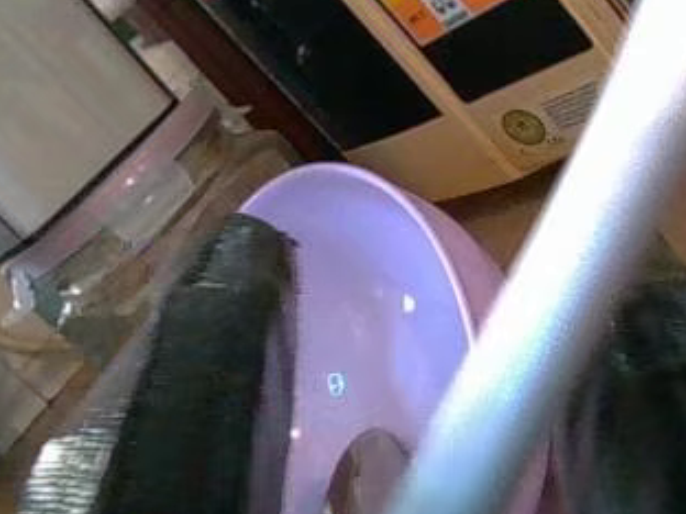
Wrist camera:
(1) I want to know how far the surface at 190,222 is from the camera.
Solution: 36.6 cm from the camera.
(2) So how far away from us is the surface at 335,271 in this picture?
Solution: Its depth is about 29.1 cm.
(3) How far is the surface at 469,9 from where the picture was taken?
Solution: Its depth is about 33.3 cm.
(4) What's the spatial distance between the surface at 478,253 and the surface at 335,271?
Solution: Best guess: 6.9 cm.
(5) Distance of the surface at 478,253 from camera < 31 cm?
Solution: yes
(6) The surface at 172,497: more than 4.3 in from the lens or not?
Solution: no
